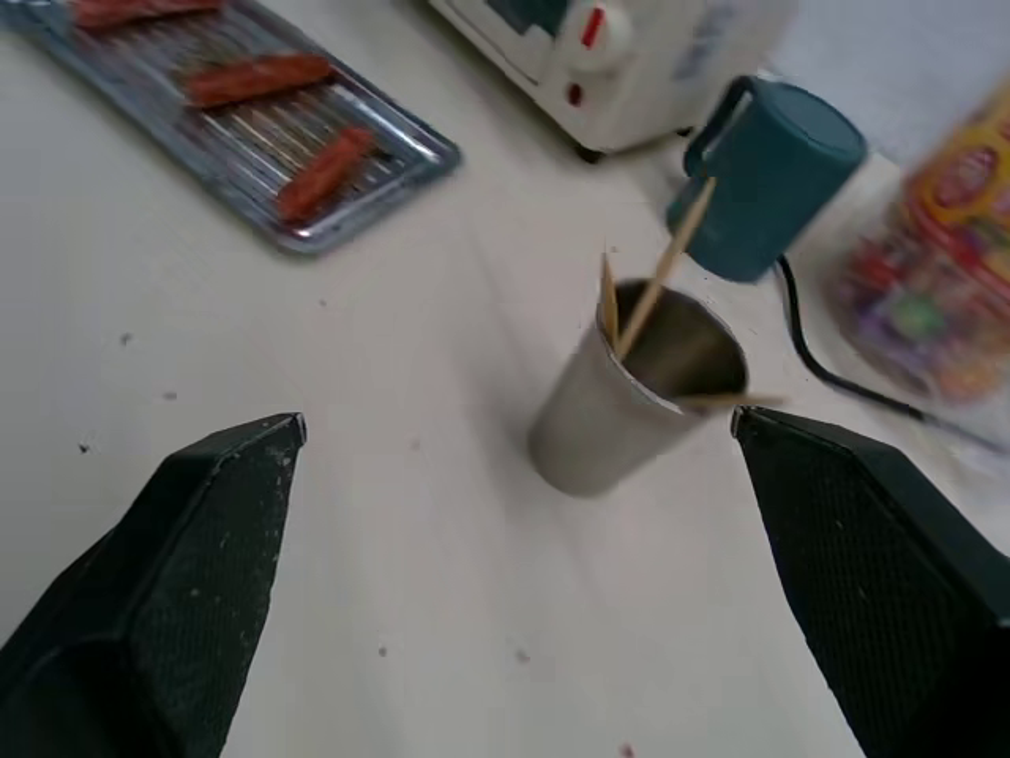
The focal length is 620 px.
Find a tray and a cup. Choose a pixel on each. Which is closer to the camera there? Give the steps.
Tray: pixel (243, 149), depth ~ 32.7 cm
Cup: pixel (611, 414), depth ~ 23.1 cm
Depths: 23.1 < 32.7
Closer: cup
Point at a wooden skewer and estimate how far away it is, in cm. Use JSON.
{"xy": [628, 330], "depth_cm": 24.0}
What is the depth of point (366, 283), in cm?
31.5
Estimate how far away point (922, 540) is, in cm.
6.2
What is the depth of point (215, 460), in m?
0.07
